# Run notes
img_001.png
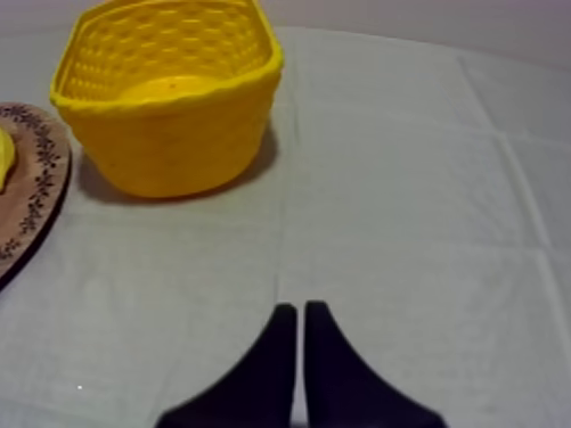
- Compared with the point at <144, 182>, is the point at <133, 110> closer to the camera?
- Yes
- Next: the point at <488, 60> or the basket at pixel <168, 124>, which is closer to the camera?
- The basket at pixel <168, 124>
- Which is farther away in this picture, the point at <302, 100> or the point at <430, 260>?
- The point at <302, 100>
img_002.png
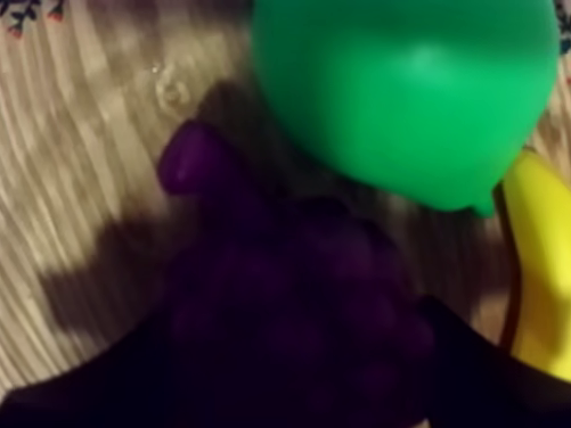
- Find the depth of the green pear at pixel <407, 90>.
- About 6.9 centimetres
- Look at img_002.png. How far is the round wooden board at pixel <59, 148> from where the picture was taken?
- About 11.5 centimetres
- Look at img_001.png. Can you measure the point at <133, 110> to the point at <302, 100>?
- About 23.3 centimetres
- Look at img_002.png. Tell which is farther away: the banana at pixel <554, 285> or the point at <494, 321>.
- The point at <494, 321>
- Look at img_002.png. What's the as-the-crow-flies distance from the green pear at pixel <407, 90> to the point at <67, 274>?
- About 11.1 centimetres
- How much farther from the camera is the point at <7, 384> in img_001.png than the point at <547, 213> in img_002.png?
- 13.0 centimetres
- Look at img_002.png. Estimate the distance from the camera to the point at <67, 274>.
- About 12.5 centimetres
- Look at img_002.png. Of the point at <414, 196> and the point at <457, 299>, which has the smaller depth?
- The point at <414, 196>
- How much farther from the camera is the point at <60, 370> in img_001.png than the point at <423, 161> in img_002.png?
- 16.9 centimetres
